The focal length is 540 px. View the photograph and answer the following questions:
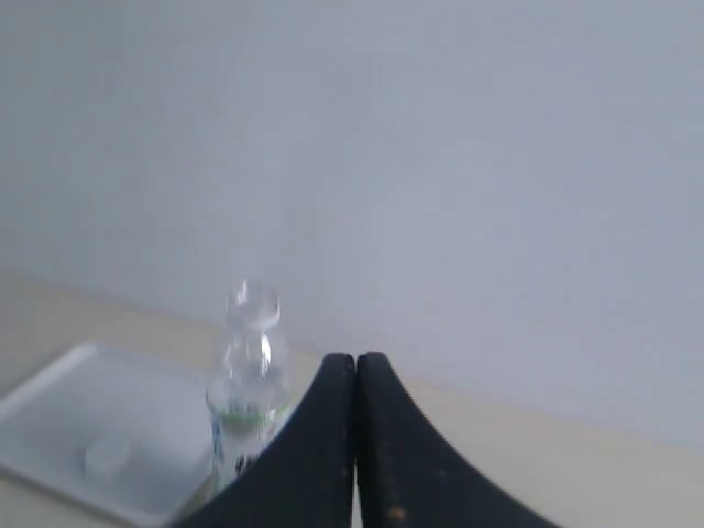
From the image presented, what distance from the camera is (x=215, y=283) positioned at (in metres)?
0.753

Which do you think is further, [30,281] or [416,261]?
[30,281]

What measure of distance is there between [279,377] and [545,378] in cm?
37.2

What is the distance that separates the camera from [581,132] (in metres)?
0.540

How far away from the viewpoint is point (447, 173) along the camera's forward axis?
0.595 meters

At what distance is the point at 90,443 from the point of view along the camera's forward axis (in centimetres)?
57.2

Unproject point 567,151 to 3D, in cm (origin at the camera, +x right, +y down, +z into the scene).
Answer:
(21.8, -9.4, 55.1)

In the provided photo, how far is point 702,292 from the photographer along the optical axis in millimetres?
568

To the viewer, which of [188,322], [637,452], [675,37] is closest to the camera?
[675,37]

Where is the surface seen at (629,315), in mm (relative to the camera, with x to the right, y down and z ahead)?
(306, 78, 600)

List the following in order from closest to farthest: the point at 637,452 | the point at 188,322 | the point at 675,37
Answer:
the point at 675,37 < the point at 637,452 < the point at 188,322

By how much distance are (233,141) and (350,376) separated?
1.936ft

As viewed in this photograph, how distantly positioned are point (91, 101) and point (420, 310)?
0.493 meters

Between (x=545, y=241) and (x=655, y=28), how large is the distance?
22.6cm

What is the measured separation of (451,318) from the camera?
66.5cm

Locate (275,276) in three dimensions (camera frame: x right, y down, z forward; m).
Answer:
(-0.100, 0.043, 0.719)

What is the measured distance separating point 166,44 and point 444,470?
65.9cm

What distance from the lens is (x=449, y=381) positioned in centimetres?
70.0

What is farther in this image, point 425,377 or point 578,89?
point 425,377

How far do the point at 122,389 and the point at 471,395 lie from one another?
425 mm

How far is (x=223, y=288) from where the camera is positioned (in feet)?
2.465

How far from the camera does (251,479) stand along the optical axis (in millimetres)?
70

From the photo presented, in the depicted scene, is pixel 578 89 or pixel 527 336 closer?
pixel 578 89
